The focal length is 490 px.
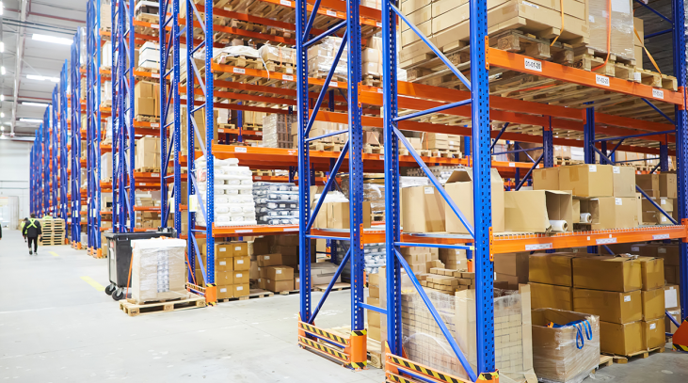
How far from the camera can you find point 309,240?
5.72 metres

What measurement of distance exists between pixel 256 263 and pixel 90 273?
19.2 feet

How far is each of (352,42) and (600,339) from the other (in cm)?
400

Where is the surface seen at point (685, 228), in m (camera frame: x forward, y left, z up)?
(5.62, -3.86, -0.42)

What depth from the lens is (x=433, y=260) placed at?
8.48 m

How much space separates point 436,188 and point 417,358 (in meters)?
1.50

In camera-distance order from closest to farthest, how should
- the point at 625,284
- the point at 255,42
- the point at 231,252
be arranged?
the point at 625,284 → the point at 231,252 → the point at 255,42

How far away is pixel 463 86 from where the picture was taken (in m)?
5.40

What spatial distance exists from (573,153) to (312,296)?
337 inches

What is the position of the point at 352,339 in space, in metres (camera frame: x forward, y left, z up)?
(4.84, -0.08, -1.45)

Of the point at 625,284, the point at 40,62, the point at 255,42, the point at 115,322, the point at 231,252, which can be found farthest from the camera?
the point at 40,62

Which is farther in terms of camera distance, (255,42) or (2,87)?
(2,87)

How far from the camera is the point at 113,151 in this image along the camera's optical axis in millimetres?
14480

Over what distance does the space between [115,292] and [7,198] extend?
1550 inches

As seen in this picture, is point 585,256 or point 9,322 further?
point 9,322

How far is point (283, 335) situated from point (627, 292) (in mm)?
3867

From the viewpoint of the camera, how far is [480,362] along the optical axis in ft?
11.7

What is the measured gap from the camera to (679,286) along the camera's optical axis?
6025 millimetres

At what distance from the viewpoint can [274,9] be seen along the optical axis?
951cm

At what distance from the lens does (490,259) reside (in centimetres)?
362

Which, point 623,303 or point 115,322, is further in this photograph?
point 115,322

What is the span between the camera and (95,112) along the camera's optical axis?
1695 centimetres

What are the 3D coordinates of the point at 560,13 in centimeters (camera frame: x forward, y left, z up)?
(410, -178, 146)
